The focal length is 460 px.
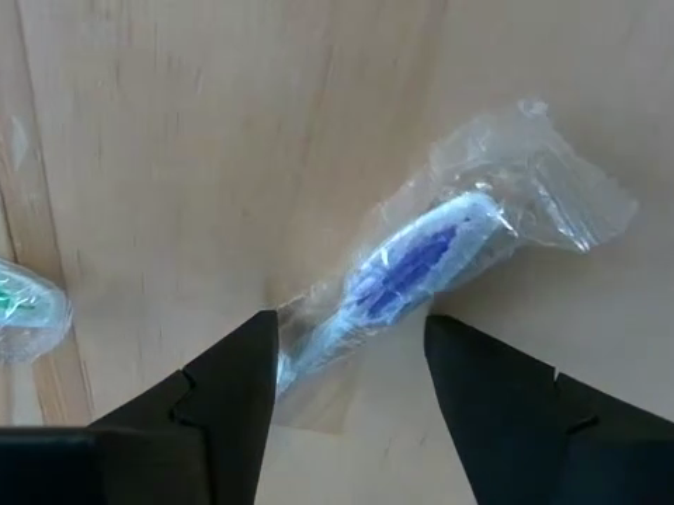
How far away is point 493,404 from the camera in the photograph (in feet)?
0.250

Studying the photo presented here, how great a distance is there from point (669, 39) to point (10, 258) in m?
0.137

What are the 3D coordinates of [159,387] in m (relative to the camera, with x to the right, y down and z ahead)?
(-0.026, 0.020, 0.065)

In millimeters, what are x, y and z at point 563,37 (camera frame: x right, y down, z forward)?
(37, -36, 76)

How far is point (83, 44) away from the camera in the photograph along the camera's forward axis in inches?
3.14

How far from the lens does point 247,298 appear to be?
0.337 feet

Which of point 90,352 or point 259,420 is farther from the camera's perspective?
point 90,352

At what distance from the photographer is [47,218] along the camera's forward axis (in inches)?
3.78

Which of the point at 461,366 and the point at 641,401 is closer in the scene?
the point at 461,366

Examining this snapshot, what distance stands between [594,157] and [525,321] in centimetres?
3.7

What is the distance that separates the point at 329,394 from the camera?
0.377 feet

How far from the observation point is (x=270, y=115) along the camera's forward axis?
0.276 ft

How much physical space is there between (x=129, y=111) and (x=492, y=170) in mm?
70

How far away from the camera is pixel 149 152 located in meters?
0.088

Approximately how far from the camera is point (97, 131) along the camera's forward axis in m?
0.087

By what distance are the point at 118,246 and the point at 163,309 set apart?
1.8 cm

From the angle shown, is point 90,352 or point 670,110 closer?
point 670,110
